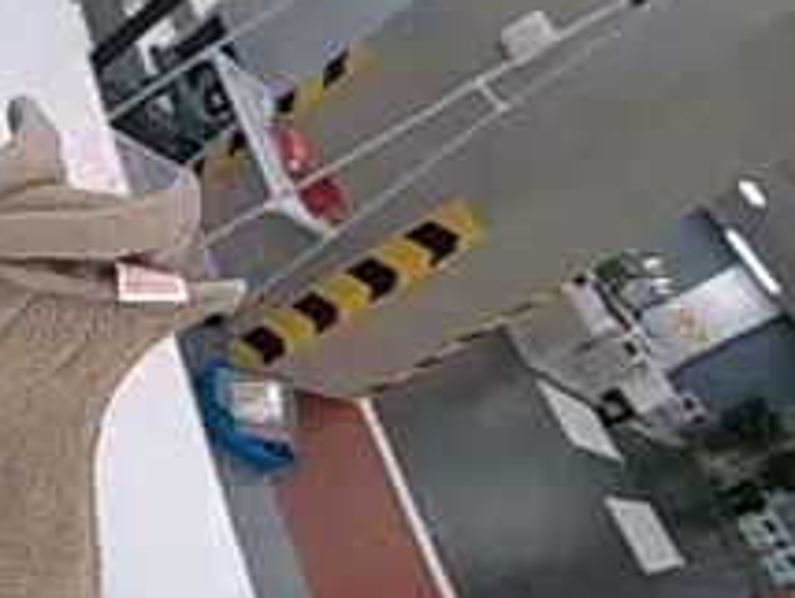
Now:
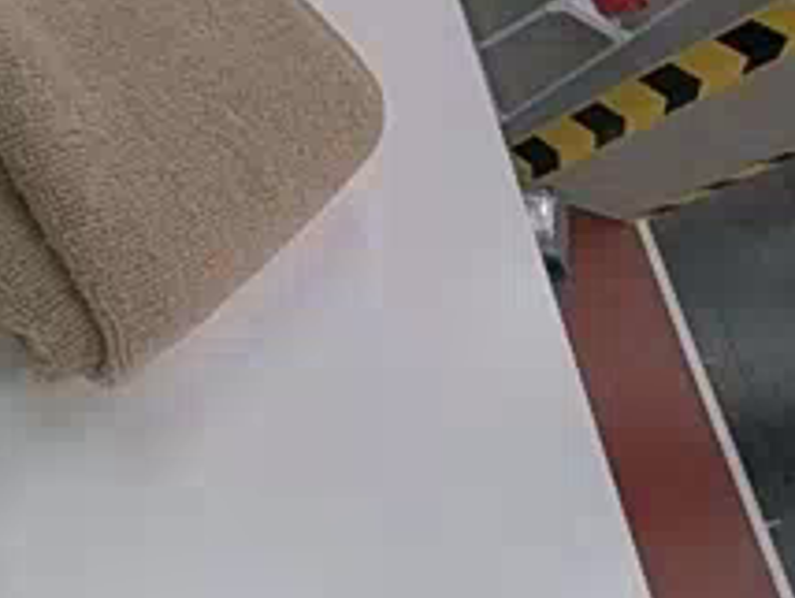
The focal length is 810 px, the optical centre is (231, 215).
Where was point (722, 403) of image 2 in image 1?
[450, 575]
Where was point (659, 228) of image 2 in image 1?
[383, 405]
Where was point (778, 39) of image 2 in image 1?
[452, 236]
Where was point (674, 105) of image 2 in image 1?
[377, 294]
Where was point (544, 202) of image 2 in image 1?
[272, 388]
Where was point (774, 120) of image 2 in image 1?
[458, 305]
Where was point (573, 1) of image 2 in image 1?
[284, 202]
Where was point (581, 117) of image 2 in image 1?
[300, 306]
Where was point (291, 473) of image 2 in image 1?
out of view
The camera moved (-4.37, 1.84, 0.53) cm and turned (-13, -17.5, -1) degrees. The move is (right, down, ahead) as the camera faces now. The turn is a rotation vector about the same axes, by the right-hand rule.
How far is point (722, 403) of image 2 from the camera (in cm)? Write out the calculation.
Match in image 1: (450, 575)
Lens distortion: small
With the camera's turn undone = (450, 575) rotated by (13, 17.5, 1) degrees = (714, 410)
Disparity in x = 714 - 722 = -8 px, too small to triangulate
Estimated depth ≈ 267.1 cm
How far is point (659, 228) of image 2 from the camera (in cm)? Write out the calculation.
Match in image 1: (383, 405)
Lens distortion: small
With the camera's turn undone = (383, 405) rotated by (13, 17.5, 1) degrees = (654, 232)
Disparity in x = 654 - 659 = -5 px, too small to triangulate
Estimated depth ≈ 298.7 cm
